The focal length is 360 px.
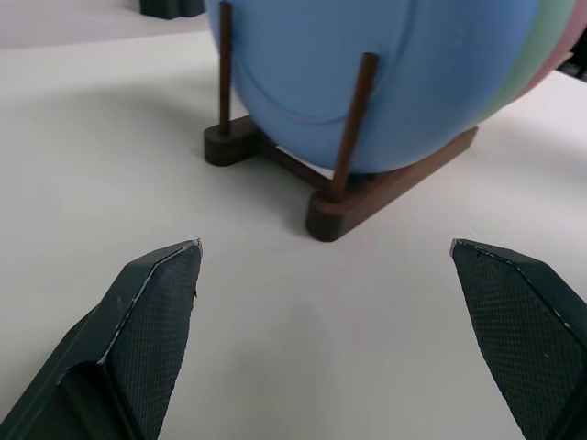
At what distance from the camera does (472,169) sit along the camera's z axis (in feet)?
0.946

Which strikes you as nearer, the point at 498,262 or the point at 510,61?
the point at 498,262

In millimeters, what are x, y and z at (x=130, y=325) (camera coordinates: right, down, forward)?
(-28, 18, 63)

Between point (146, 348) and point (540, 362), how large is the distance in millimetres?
73

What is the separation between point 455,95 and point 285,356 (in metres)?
0.125

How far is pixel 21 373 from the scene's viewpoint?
0.116m

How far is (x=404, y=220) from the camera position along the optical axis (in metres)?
0.224

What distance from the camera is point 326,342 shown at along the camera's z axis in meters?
0.147

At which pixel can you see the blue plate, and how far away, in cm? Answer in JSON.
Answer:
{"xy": [422, 82], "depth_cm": 14.8}

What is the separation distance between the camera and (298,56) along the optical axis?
0.179 metres

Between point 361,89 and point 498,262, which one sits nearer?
point 498,262

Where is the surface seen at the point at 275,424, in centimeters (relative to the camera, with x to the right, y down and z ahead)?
(-0.6, 6.4, 11.3)

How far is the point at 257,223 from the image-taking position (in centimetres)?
20.0

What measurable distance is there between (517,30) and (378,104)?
5.8 cm

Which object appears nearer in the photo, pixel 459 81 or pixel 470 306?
pixel 470 306

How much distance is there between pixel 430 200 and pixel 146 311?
21.8cm

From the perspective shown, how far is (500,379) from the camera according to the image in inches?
3.11

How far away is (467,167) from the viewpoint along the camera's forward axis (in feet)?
0.950
